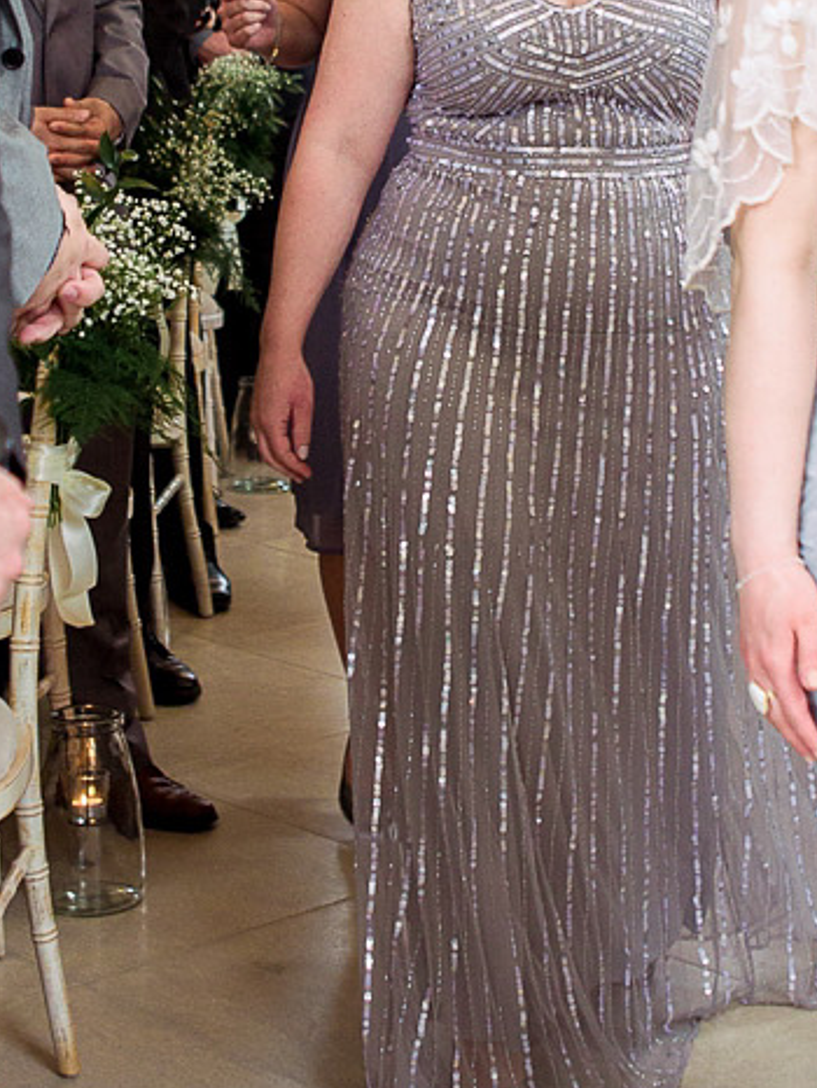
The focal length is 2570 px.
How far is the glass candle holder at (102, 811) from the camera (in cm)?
405.5
